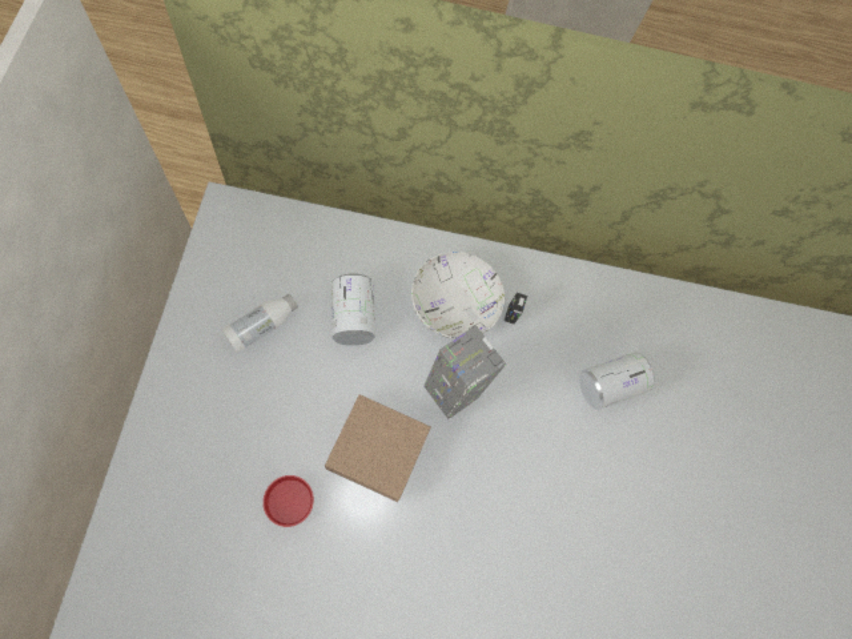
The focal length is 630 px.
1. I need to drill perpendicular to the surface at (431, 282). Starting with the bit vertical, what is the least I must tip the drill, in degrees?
~32 degrees
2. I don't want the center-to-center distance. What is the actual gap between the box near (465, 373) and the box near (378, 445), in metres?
~0.04m
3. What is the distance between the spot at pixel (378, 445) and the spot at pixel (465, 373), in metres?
~0.21m
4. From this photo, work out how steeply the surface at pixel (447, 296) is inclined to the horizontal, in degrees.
~0 degrees
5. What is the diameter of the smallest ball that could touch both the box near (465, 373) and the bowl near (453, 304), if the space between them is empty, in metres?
~0.03m
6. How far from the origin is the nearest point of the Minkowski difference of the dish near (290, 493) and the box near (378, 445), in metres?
~0.04m
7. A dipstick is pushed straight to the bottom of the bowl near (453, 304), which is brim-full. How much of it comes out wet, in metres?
~0.05m
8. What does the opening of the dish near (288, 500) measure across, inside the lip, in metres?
~0.07m
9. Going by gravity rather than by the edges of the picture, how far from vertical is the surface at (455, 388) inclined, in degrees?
~0 degrees
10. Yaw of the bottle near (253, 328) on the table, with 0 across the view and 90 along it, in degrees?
~38 degrees
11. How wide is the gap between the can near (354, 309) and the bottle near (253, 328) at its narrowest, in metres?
~0.06m
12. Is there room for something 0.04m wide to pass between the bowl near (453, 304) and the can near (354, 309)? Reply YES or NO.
YES
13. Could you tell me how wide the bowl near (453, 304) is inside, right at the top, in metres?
~0.16m
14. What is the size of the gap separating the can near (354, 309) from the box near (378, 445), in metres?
~0.10m
